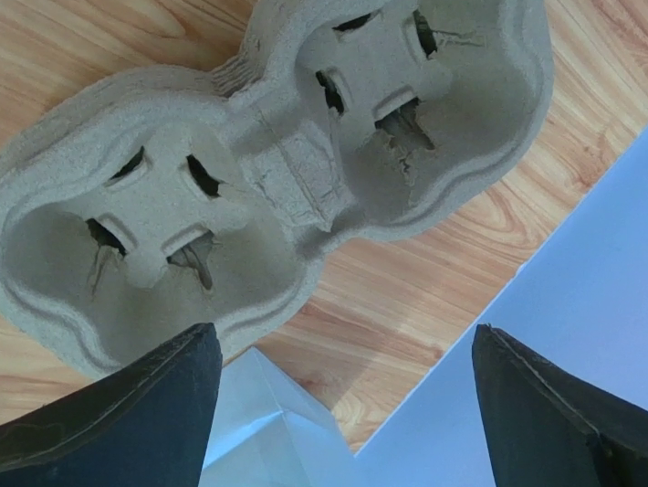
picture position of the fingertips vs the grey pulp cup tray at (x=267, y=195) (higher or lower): Lower.
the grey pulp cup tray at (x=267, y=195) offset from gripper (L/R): Left by 2.8 cm.
